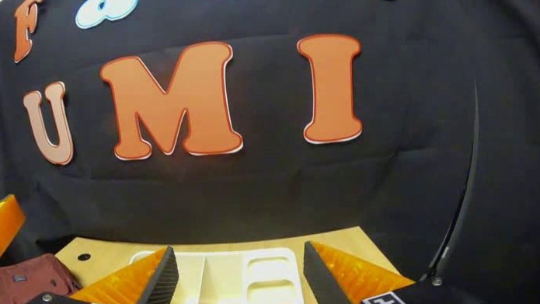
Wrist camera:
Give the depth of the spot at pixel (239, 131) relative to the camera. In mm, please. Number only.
609
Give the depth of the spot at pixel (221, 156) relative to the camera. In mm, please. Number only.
630
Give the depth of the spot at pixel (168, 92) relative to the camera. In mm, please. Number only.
563
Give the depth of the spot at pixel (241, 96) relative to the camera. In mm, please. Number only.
579
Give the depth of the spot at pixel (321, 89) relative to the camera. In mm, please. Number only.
579
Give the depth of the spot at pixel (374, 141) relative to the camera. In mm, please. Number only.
642
